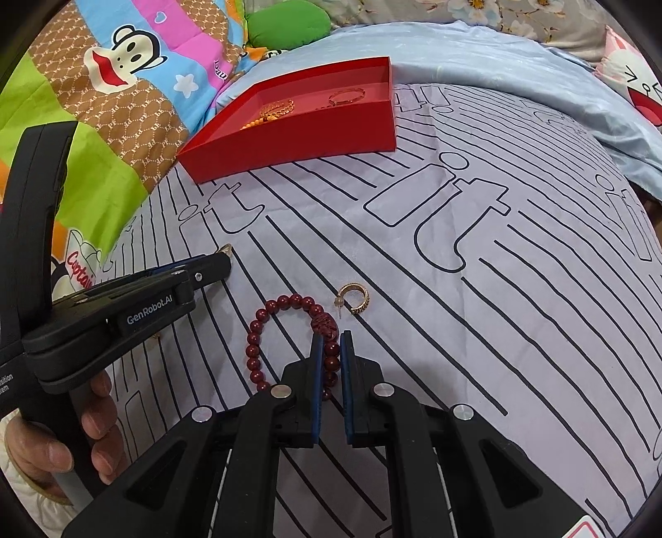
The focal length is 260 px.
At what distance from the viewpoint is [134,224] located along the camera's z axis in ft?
0.908

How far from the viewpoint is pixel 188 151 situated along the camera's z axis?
224 millimetres

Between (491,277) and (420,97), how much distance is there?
0.900 ft

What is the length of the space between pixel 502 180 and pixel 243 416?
217 millimetres

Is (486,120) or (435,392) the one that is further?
(486,120)

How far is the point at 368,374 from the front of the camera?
8.7cm

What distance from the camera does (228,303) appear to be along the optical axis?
0.533 ft

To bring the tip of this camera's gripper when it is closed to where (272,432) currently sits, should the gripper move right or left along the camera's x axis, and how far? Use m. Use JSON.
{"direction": "left", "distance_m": 0.017}

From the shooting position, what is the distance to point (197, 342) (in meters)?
0.153

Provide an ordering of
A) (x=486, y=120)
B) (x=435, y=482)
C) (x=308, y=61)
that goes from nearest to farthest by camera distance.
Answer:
(x=435, y=482) < (x=486, y=120) < (x=308, y=61)

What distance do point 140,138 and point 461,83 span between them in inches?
20.65

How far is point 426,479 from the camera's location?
0.133ft

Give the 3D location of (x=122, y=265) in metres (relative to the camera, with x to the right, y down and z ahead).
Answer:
(-0.254, -0.017, 0.234)

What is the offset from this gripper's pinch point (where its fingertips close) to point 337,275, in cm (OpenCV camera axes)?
(0.2, -3.8, 2.2)

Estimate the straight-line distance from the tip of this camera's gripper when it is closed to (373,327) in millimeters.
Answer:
23

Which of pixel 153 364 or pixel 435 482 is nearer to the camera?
pixel 435 482

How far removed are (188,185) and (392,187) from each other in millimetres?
257

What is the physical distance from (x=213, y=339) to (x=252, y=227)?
92 millimetres

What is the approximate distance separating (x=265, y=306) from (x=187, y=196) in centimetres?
21.1

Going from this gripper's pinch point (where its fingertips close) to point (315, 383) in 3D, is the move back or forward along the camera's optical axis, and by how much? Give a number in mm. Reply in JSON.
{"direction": "back", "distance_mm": 47}

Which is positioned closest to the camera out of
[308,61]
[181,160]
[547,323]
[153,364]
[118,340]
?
[118,340]

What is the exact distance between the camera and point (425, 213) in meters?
0.158

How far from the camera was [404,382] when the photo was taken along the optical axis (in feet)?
0.364

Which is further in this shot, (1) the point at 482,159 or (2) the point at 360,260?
(1) the point at 482,159

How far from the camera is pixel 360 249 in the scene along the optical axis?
0.513 feet

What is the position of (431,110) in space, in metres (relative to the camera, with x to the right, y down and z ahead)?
(0.115, -0.194, 0.233)

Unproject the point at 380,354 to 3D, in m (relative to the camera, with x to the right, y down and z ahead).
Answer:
(0.024, 0.038, 0.121)
